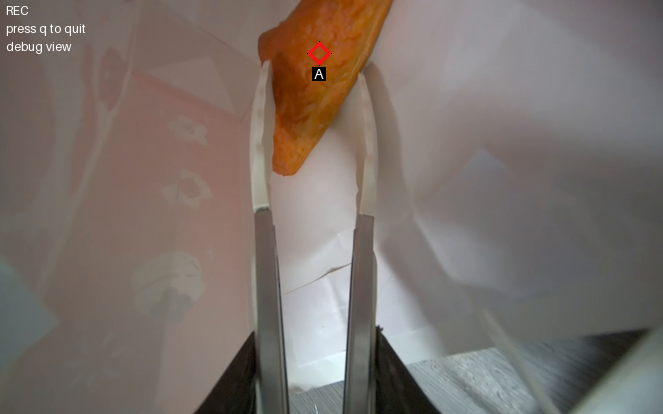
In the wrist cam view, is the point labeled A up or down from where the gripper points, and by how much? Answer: 0.102 m up
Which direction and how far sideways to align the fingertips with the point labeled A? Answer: 0.004 m right
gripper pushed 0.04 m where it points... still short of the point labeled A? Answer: yes
